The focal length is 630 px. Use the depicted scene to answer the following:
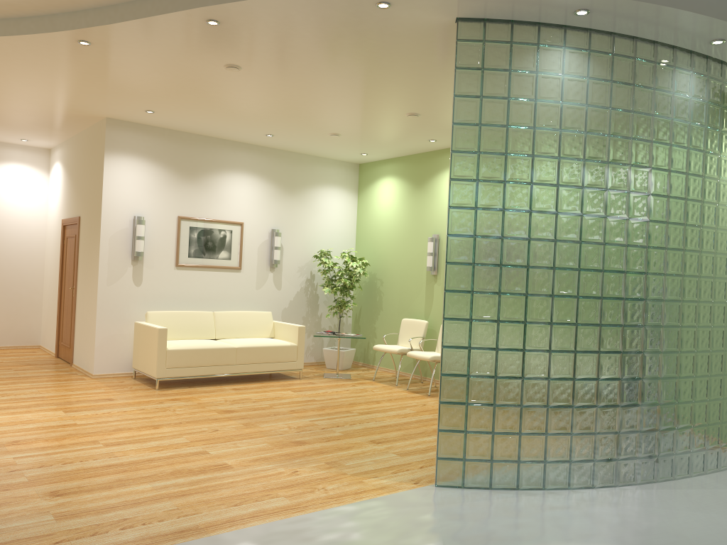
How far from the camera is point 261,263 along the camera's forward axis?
9500 mm

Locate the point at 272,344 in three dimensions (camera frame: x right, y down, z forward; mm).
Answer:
(-1227, 969, 8466)

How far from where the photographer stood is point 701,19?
432cm

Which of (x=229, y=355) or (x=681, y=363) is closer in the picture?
(x=681, y=363)

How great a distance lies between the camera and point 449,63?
5.44 m

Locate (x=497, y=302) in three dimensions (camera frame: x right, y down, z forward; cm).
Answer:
(95, 22, 449)

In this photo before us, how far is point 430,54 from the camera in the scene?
526cm

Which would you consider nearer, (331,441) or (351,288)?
(331,441)

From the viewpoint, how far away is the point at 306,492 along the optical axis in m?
4.26

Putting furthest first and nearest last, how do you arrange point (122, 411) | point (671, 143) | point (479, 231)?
point (122, 411)
point (671, 143)
point (479, 231)

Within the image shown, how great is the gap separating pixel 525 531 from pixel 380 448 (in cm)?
187

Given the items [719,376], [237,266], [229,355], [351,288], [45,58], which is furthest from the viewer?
[351,288]

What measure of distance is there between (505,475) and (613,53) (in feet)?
10.4

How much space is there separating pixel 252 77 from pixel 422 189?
3828 millimetres

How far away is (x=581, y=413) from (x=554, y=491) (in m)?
0.59

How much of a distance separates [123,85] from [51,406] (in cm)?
339

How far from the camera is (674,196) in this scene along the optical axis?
4.86 m

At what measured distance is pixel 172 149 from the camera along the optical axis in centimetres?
861

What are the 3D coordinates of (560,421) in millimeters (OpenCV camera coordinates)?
(1426, 1081, 4556)

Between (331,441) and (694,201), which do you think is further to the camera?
(331,441)

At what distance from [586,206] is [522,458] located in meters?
1.88

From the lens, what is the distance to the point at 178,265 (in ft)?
28.5

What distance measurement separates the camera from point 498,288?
4.49 meters
